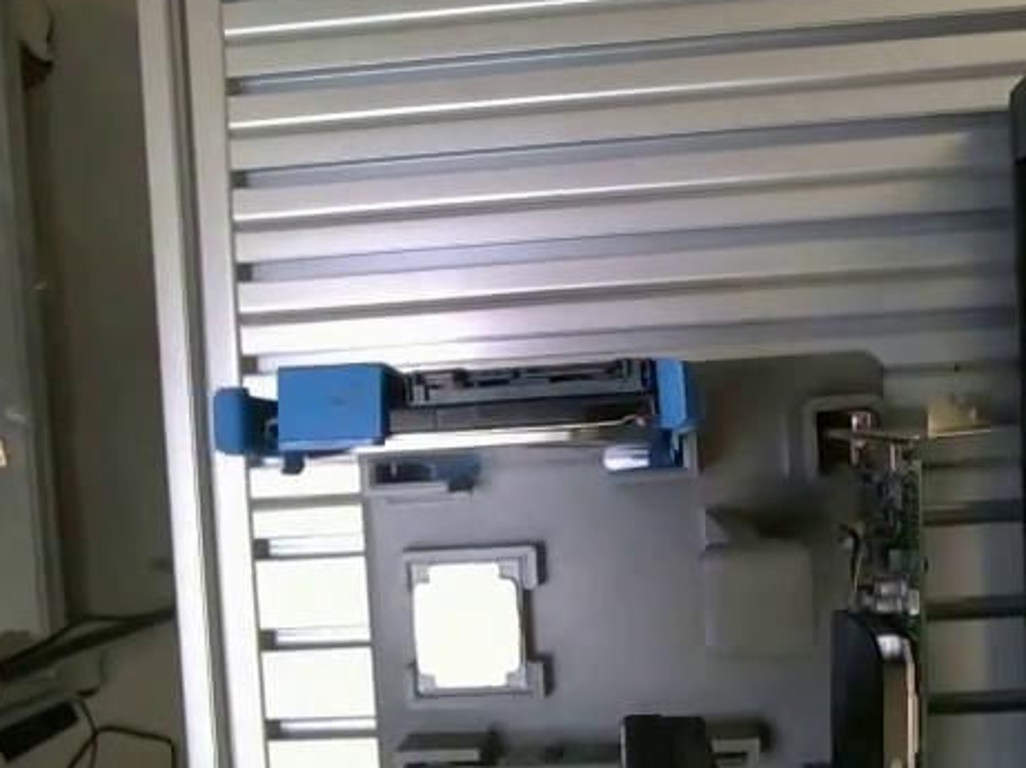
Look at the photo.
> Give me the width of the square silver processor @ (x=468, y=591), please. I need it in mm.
The square silver processor @ (x=468, y=591) has a width of 46 mm.
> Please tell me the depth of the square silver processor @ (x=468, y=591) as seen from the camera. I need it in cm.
Seen from the camera, the square silver processor @ (x=468, y=591) lies at a depth of 35.5 cm.
